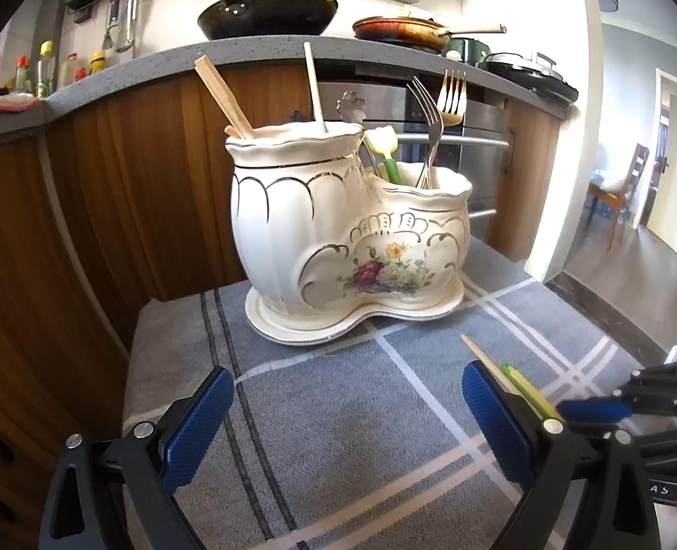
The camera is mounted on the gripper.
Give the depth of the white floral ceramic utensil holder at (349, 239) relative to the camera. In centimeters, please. 16.6 cm
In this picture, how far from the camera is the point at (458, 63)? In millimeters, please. 474 mm
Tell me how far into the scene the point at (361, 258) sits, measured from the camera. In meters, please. 0.180 m
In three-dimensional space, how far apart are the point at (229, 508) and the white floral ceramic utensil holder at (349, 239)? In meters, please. 0.172 m
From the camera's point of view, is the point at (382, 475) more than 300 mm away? No
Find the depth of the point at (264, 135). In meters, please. 0.180 m
